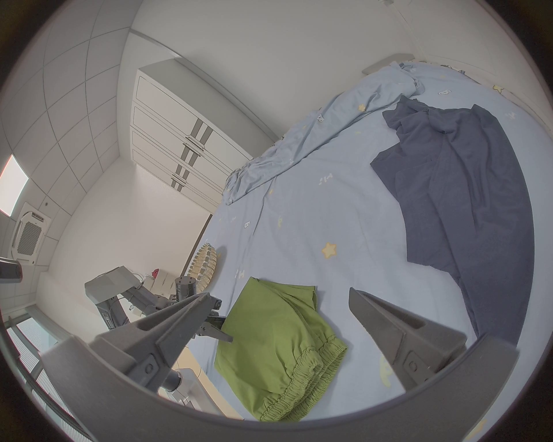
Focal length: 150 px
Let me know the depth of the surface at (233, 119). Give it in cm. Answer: 131.7 centimeters, roughly.
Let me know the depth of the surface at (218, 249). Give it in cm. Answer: 80.4 centimeters, roughly.
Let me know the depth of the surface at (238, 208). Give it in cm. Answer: 92.3 centimeters, roughly.
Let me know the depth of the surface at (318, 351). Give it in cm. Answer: 19.5 centimeters, roughly.
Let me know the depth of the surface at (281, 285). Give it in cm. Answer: 33.3 centimeters, roughly.
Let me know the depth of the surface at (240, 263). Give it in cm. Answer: 53.9 centimeters, roughly.
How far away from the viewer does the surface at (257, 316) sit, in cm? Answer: I'd say 30.2 centimeters.
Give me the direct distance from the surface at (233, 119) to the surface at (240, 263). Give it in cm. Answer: I get 146.3 centimeters.
